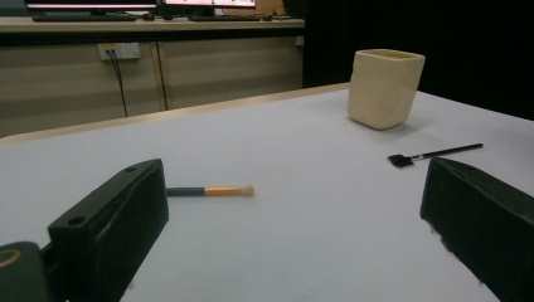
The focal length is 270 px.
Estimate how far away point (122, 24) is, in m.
1.242
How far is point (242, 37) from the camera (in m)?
1.215
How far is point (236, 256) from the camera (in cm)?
21.0
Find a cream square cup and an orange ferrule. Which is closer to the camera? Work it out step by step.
Cream square cup: pixel (384, 88), depth ≈ 39.7 cm
Orange ferrule: pixel (209, 190), depth ≈ 27.5 cm
Compare the depths: 27.5 < 39.7
Closer: orange ferrule
